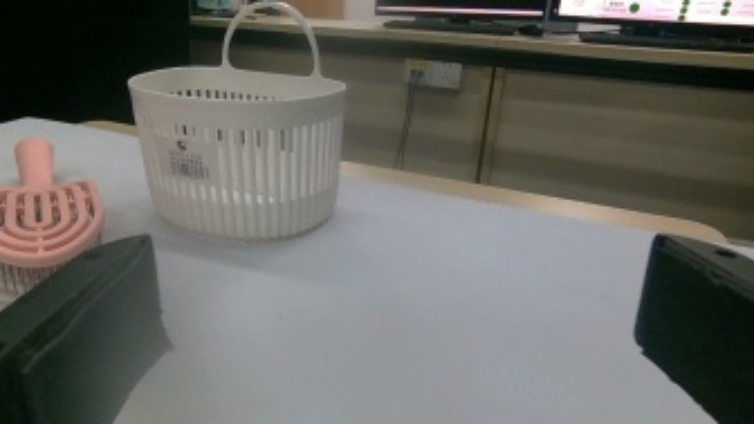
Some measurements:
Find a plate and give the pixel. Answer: I can't tell, because I don't see any plate.
